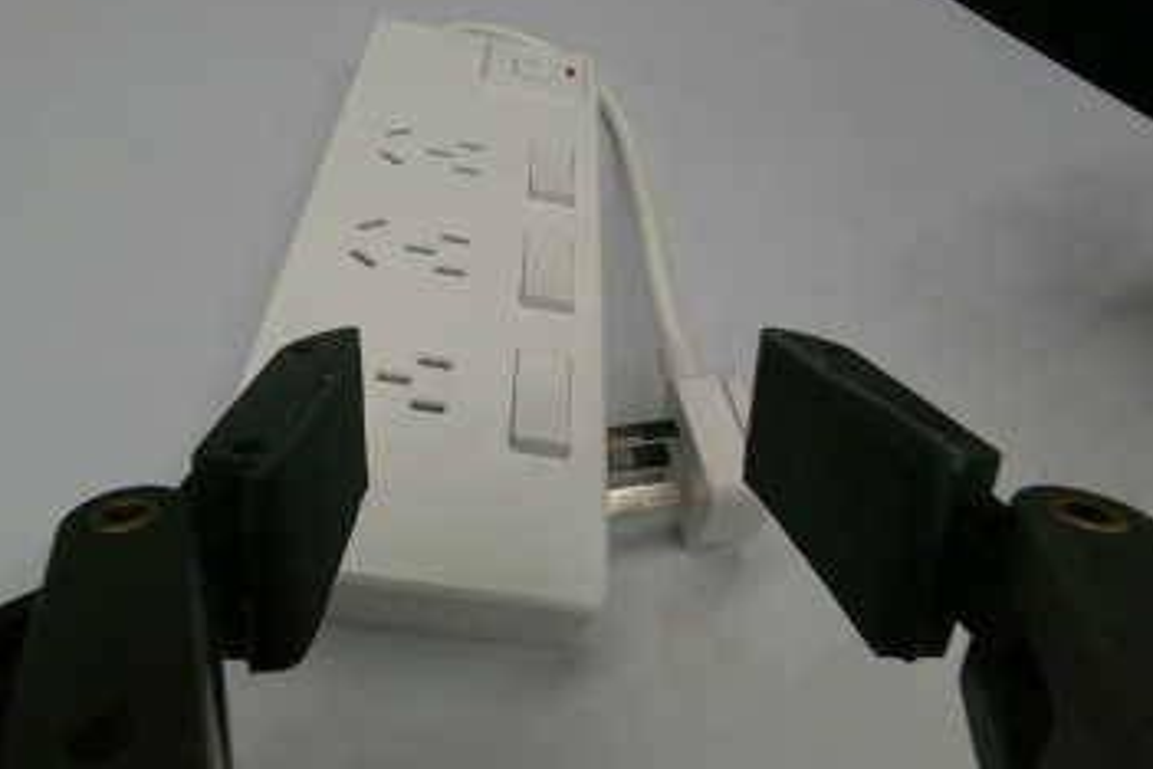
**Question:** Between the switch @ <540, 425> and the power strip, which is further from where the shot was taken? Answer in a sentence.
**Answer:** Measured from the camera, the farther of the power strip and the switch @ <540, 425> is the power strip.

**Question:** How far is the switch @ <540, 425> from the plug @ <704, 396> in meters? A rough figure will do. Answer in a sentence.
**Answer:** Measured in 3D, the distance from the switch @ <540, 425> to the plug @ <704, 396> is 0.04 m.

